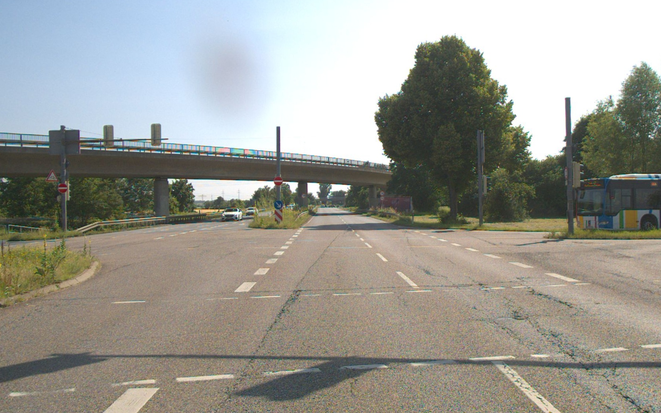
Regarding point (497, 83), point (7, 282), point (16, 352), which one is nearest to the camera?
point (16, 352)

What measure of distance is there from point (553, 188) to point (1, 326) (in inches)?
2967

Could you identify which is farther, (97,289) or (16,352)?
(97,289)

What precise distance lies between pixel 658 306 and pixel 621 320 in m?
1.48

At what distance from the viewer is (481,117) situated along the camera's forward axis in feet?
168

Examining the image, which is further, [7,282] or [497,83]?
[497,83]

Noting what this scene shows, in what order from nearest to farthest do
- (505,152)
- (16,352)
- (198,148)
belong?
(16,352) < (505,152) < (198,148)

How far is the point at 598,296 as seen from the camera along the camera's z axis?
10.7 metres

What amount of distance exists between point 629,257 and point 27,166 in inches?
2110

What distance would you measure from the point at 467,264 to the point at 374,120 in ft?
124

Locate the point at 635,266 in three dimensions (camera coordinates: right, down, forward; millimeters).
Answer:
(7694, 1441, 15977)

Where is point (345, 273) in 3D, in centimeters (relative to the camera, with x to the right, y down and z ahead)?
(35, 145, 1459)

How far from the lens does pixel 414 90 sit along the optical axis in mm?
52136

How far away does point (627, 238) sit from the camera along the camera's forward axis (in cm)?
2809

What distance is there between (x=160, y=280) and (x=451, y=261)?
8001mm

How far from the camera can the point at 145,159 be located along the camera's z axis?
65519 mm

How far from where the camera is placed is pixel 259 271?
14871 millimetres

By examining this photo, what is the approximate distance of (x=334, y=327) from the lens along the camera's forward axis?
8.08 m

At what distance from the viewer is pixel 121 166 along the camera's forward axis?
216 feet

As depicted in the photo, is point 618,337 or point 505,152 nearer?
point 618,337

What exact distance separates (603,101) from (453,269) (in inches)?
1538

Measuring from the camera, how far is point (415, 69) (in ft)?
170

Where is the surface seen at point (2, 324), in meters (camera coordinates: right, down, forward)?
(-4.27, 1.46, 8.45)
